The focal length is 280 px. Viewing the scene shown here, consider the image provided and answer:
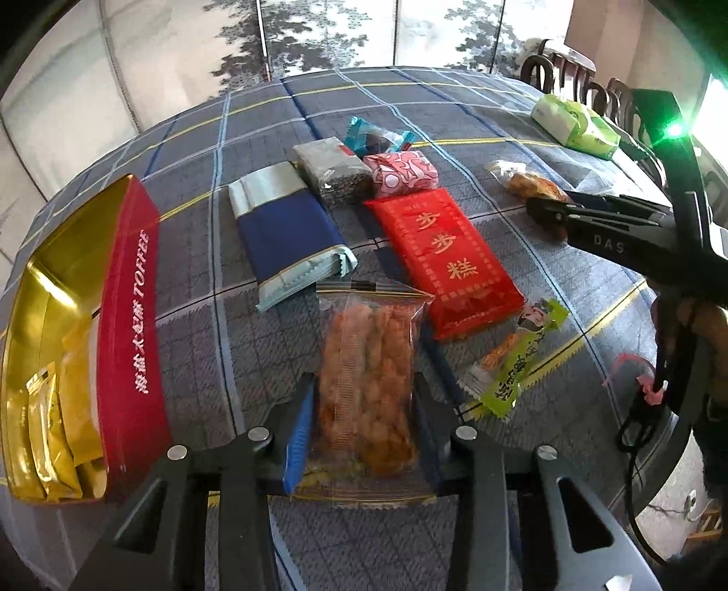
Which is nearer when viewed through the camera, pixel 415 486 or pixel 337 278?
pixel 415 486

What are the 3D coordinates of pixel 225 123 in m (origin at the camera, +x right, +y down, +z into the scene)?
(-0.183, -0.248, 0.281)

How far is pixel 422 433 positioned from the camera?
0.279 feet

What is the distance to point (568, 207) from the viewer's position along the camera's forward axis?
14.1 centimetres

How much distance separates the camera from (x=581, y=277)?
0.160 meters

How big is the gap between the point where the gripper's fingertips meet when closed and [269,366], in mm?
47

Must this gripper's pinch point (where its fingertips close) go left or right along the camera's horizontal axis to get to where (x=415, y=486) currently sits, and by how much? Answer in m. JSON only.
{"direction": "right", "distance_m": 0.023}

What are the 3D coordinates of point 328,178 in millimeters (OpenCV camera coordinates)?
(-22, -82, 163)

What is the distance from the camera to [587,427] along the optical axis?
11.0 centimetres

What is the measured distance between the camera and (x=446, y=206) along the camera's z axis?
6.63 inches

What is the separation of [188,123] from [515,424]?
20.99 inches

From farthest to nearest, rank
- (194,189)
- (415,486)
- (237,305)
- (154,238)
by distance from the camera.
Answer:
(194,189), (154,238), (237,305), (415,486)

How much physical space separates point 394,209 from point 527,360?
11.7 cm

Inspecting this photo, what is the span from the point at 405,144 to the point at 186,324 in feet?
0.681

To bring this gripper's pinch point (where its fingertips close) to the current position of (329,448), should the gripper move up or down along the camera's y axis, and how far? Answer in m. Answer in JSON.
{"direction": "down", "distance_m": 0.021}

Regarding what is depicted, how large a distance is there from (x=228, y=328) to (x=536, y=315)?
16.7 cm

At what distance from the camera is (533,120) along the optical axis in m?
0.308

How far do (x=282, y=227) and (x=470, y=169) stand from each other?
173 mm

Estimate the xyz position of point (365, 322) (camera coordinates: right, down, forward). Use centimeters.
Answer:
(0.1, 0.5, 12.0)

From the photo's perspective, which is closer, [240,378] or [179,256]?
[240,378]

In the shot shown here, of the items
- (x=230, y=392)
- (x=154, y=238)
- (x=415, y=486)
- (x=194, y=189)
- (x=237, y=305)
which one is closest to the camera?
(x=415, y=486)

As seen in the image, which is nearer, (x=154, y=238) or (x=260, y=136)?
(x=154, y=238)

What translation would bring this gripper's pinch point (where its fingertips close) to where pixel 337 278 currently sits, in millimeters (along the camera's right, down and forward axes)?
(-13, -51, 22)

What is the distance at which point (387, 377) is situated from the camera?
10.7 cm

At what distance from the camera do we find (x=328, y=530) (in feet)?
0.311

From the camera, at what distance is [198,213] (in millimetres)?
189
